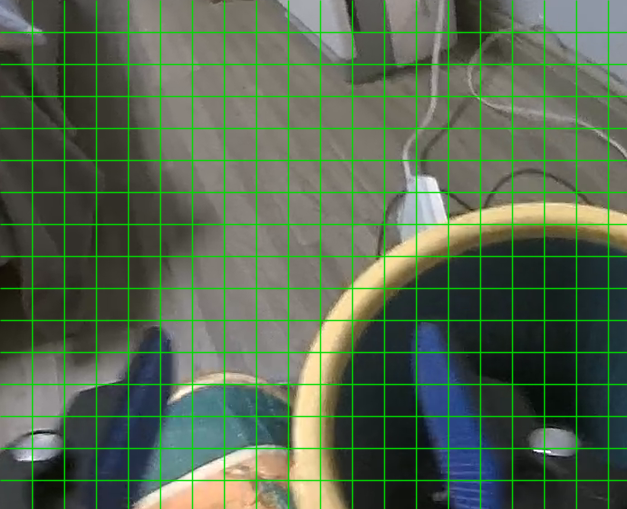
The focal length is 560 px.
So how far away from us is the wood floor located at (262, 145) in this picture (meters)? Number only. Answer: 0.891
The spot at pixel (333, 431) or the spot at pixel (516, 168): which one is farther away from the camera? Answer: spot at pixel (516, 168)
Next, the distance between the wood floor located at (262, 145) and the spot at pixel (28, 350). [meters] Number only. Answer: 0.484
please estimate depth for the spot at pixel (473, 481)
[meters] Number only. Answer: 0.085
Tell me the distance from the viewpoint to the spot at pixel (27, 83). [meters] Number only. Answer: 0.727
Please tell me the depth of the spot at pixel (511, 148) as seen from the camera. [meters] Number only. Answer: 0.761
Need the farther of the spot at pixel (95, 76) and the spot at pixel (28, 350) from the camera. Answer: spot at pixel (95, 76)
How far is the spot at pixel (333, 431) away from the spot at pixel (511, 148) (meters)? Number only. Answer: 0.609
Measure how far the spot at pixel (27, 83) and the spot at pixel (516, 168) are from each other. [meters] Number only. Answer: 0.723
